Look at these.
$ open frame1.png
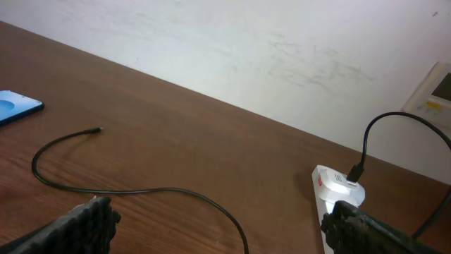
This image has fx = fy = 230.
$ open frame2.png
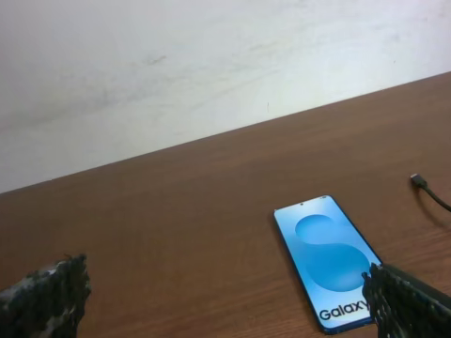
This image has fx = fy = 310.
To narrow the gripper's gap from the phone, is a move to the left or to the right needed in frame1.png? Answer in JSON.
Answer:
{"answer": "left"}
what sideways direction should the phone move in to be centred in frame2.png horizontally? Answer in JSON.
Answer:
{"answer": "left"}
